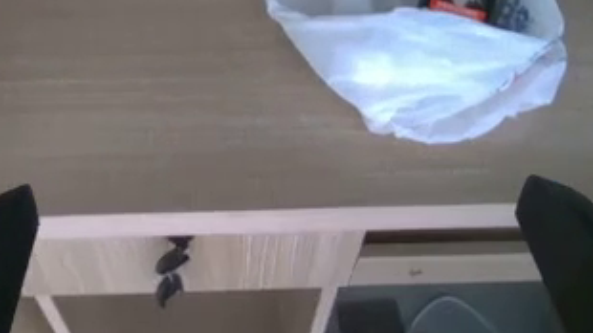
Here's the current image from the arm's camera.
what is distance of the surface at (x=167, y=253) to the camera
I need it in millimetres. Maybe 455 millimetres.
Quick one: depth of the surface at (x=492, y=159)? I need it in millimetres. Roughly 486 millimetres from the viewpoint.
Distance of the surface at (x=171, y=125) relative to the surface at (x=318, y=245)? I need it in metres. Somewhere around 0.148 metres.
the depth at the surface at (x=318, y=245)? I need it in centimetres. 50.6 centimetres.
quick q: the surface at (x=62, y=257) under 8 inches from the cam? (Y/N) N
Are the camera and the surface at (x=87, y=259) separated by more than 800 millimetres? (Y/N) N
